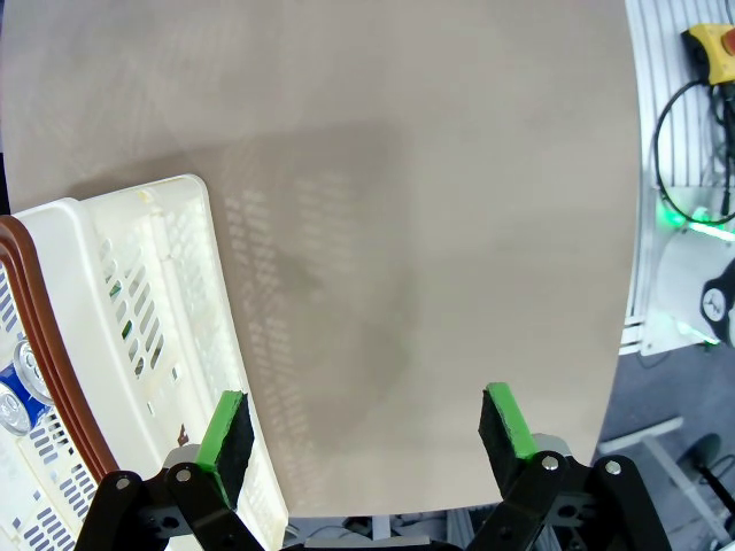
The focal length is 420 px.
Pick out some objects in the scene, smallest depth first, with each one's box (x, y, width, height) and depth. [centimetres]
white plastic basket: [16, 176, 272, 373]; 20.1 cm
blue soda can: [0, 340, 53, 96]; 22.6 cm

